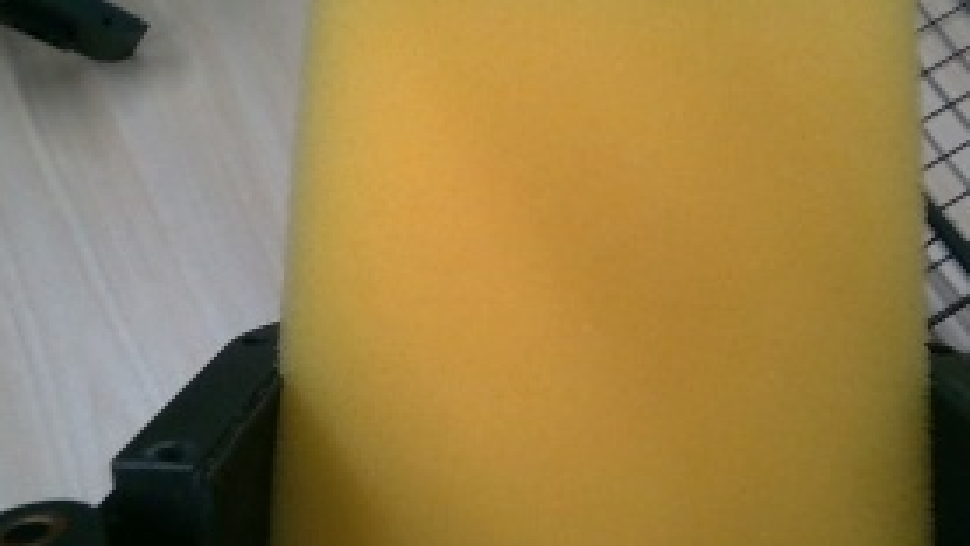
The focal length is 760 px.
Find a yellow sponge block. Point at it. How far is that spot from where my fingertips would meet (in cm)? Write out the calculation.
Where the fingertips would meet: pixel (566, 366), depth ≈ 11.2 cm
Yellow sponge block: pixel (604, 540), depth ≈ 7.6 cm
Forward = object depth - fingertip depth = 7.6 - 11.2 = -3.6 cm
Right of the fingertips ≈ 0.1 cm
Down from the fingertips ≈ 1.5 cm
Total distance = sqrt(forward^2 + right^2 + down^2) = sqrt((-3.6)^2 + 0.1^2 + 1.5^2) = 3.9 cm
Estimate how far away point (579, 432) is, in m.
0.077
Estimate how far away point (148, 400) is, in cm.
22.2
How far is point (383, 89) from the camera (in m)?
0.080
